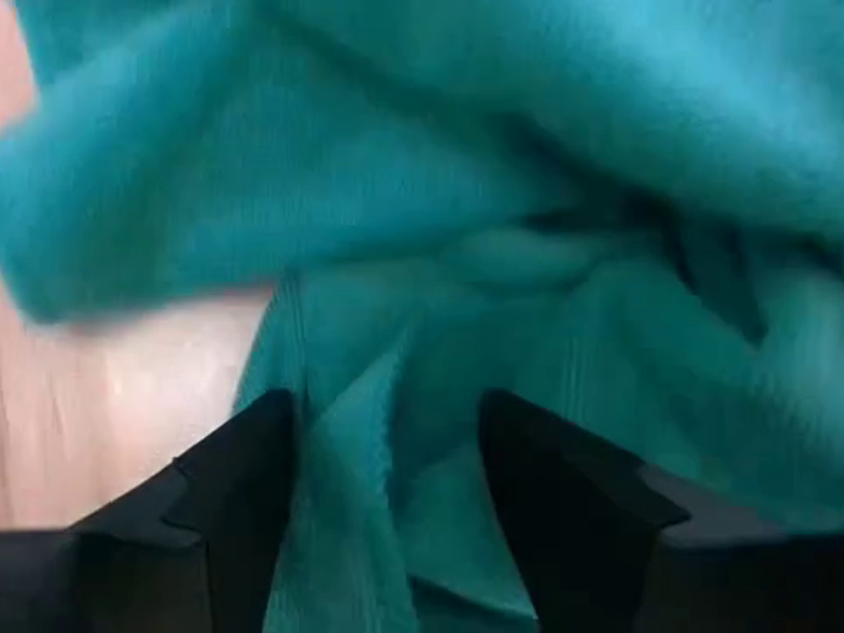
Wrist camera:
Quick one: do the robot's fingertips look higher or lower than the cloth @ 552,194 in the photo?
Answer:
lower
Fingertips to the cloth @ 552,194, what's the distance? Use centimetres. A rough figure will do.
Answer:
about 6 cm
